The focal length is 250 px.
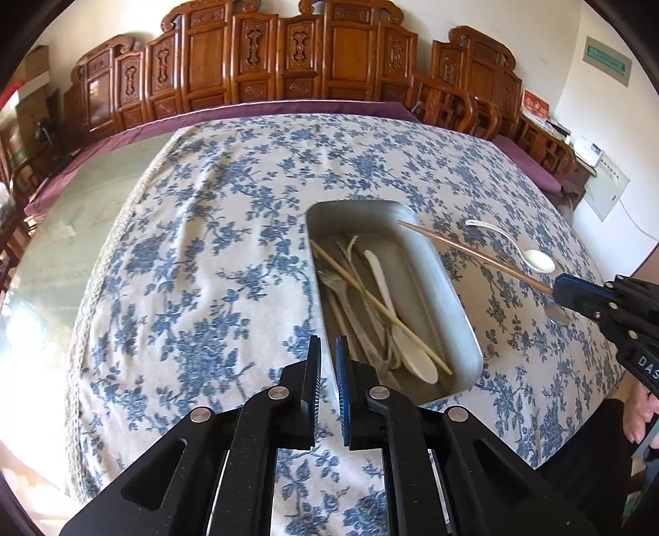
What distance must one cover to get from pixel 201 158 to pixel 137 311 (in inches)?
12.97

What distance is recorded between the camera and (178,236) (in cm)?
28.1

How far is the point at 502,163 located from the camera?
0.553 meters

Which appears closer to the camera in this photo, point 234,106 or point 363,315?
point 363,315

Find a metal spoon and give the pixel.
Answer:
(557, 316)

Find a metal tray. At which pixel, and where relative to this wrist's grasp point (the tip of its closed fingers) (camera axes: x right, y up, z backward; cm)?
[455, 297], offset (11.1, 2.0, -7.3)

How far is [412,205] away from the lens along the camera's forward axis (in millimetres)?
359

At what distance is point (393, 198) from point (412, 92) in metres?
1.098

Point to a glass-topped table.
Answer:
(61, 230)

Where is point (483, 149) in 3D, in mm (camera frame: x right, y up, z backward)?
(469, 398, -588)

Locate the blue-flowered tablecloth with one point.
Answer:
(197,256)

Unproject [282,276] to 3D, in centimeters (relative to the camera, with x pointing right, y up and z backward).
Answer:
(-5.0, 0.4, -26.5)

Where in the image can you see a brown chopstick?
(473, 252)

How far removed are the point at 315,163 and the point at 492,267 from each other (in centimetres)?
32.8

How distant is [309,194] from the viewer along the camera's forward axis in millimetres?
350

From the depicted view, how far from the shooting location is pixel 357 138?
0.486m

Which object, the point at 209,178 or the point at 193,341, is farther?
the point at 209,178

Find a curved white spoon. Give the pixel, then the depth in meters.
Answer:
(535, 259), 0.306 meters

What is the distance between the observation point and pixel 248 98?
37.91 inches

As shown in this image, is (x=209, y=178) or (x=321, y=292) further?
(x=209, y=178)

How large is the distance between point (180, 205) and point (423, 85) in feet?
3.939

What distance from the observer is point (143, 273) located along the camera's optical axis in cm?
25.0

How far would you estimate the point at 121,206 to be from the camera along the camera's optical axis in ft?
1.057
